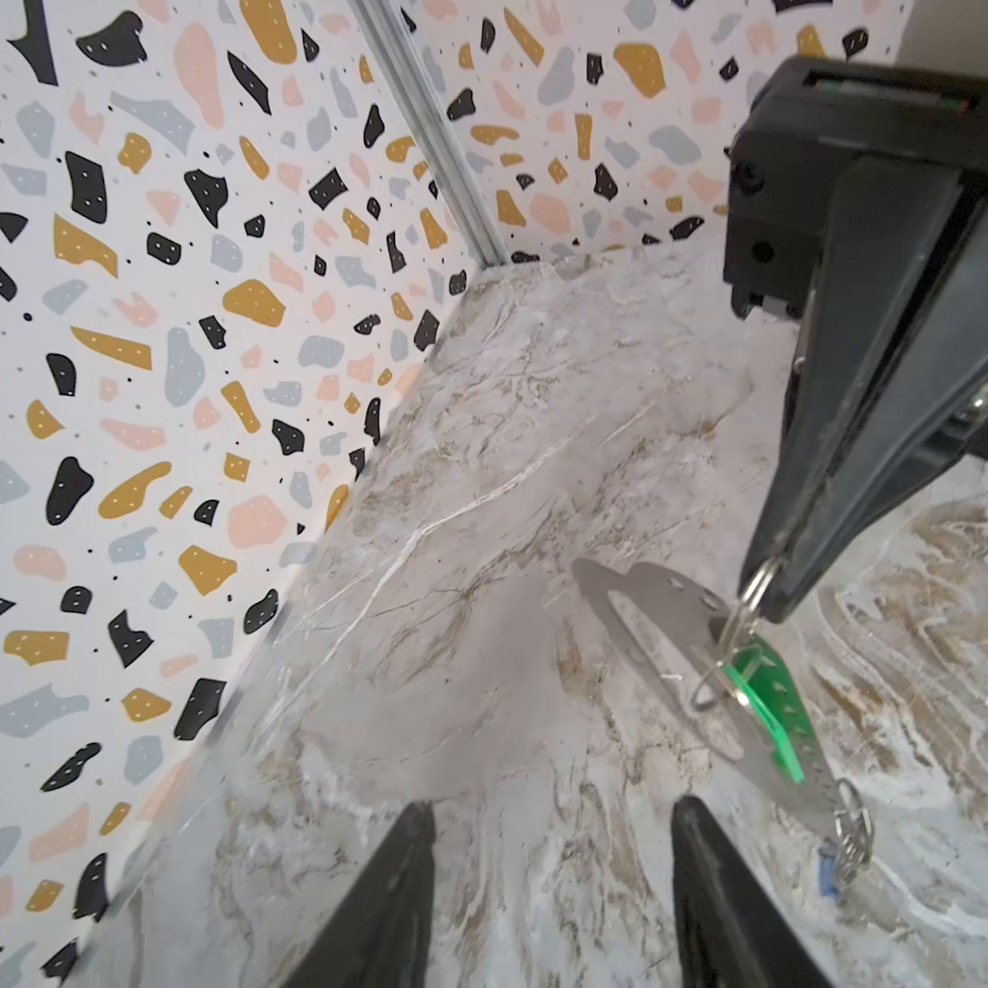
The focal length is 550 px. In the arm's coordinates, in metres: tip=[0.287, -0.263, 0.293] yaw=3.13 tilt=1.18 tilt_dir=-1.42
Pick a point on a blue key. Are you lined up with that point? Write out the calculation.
Blue key: pixel (828, 874)
Going straight down, the gripper lands at: (739, 951)
Offset right in the picture: about 0.054 m
Offset up in the picture: about 0.029 m
Picture right, in the arm's axes = (cos(yaw), sin(yaw)) = (cos(3.13), sin(3.13)) = (-1.000, 0.012)
Picture up, in the arm's axes = (-sin(yaw), cos(yaw)) = (-0.012, -1.000)
Move = offset right * picture right + offset up * picture up = 0.054 * (-1.000, 0.012) + 0.029 * (-0.012, -1.000) = (-0.054, -0.028) m
New position = tip + move = (0.287, -0.263) + (-0.054, -0.028) = (0.233, -0.291) m
Length of the move = sqrt((-0.054)^2 + (-0.028)^2) = 0.061 m
Lined up (within 0.02 m)? 0.061 >= 0.02, so no
